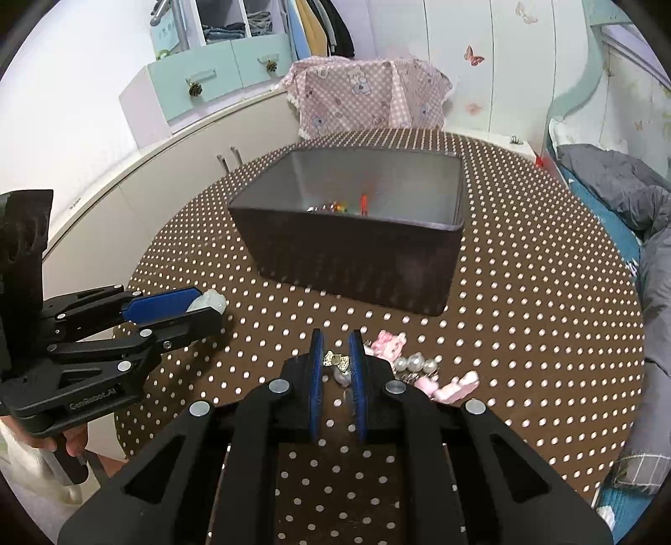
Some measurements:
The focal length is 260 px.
(1) Of the two, the spot at pixel [410, 356] and the spot at pixel [359, 176], which one is farther back?
Solution: spot at pixel [359, 176]
(2) Of the two, the spot at pixel [503, 338] and the spot at pixel [326, 69], which one is farther back?
Solution: spot at pixel [326, 69]
(3) Of the two, the spot at pixel [374, 118] and the spot at pixel [351, 185], which one is farther back?
Solution: spot at pixel [374, 118]
(4) Please estimate how far the spot at pixel [503, 338] lies from the spot at pixel [410, 356]. Report lengths in cm.
Solution: 6.2
(5) Need depth of the spot at pixel [281, 185] from the camera. Report lengths in cm.
Solution: 20.6
(6) Next, the distance between the spot at pixel [359, 176] and the spot at pixel [351, 185]. Report lengths in cm.
Solution: 1.3
